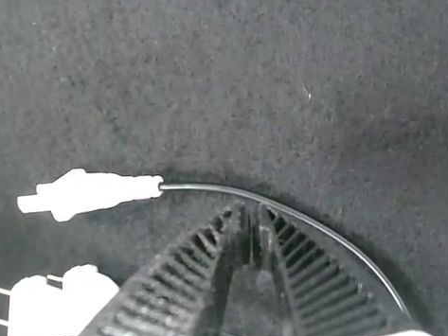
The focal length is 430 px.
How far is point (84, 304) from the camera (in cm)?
16.3
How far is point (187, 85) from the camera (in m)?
0.170
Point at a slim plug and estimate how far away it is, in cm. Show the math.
Location: (88, 194)
Edge pixels: (84, 171), (95, 210)
Apparent span = sqrt((95 - 84)^2 + (210 - 171)^2) = 41 px
Physical span: about 1.7 cm
Depth = focal length * physical span / apparent span = 430 * 1.7 / 41 = 17.8 cm
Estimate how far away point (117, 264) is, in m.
0.178
